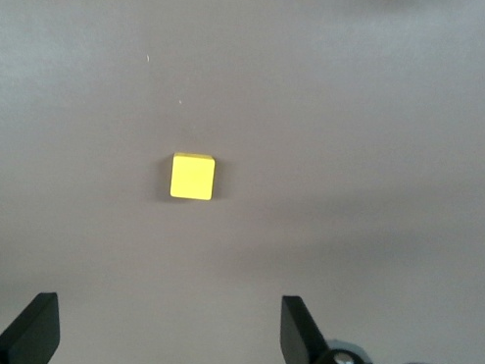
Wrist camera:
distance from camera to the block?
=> 45.4 cm.
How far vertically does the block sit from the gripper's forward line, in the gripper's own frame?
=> Up: 2.2 cm.
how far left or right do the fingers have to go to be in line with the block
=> Right: 0.7 cm.
